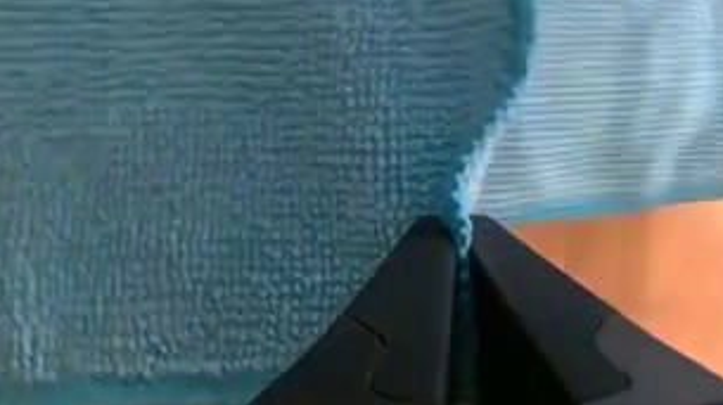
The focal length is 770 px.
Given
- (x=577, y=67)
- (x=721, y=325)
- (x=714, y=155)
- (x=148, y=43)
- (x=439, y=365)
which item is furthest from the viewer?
(x=721, y=325)

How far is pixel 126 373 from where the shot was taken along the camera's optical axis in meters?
0.14

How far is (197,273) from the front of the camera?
0.14 meters

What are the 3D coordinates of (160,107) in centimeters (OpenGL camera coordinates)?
(-3.4, 1.6, -13.0)

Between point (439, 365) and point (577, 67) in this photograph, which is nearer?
point (439, 365)

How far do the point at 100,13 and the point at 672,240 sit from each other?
156 millimetres

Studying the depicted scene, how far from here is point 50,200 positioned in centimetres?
13.0

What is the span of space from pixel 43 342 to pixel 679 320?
164mm

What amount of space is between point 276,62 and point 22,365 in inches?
2.66

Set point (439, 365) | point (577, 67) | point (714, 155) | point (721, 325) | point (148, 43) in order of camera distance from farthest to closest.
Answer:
1. point (721, 325)
2. point (714, 155)
3. point (577, 67)
4. point (148, 43)
5. point (439, 365)

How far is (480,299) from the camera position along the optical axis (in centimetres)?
8.7

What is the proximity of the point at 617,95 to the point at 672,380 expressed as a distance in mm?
116

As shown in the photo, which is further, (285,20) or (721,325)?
(721,325)

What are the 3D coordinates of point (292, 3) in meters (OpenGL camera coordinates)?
(-0.012, 0.034, -0.130)

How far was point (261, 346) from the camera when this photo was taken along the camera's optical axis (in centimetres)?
14.1

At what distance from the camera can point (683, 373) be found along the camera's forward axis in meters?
0.07

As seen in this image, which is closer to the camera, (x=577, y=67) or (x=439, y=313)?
(x=439, y=313)

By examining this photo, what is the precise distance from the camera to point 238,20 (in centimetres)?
12.9

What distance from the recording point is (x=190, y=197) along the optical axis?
0.443ft

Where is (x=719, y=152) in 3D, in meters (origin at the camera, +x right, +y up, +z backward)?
(0.089, 0.013, -0.189)

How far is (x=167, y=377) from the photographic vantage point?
0.14m

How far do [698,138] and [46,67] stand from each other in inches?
5.74

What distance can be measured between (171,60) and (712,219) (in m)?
0.15
